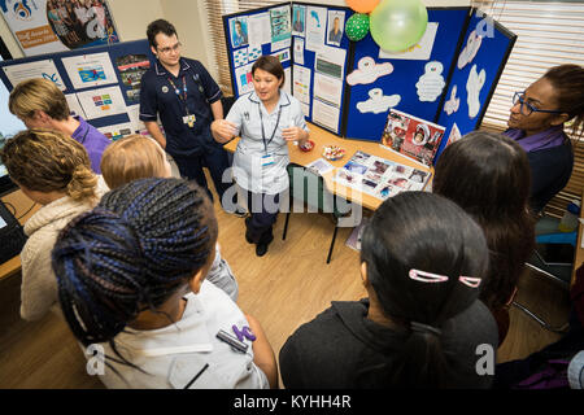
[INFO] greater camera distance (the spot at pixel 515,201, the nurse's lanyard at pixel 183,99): nurse's lanyard at pixel 183,99
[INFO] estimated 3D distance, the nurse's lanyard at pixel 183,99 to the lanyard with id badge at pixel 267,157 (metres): 0.6
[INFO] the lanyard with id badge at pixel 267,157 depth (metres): 1.8
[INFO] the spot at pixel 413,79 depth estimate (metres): 1.7
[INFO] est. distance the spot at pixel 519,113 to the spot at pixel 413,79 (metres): 0.5
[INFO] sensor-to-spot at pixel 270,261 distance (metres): 2.0
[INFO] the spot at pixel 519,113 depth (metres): 1.3
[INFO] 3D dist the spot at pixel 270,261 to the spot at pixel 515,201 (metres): 1.3
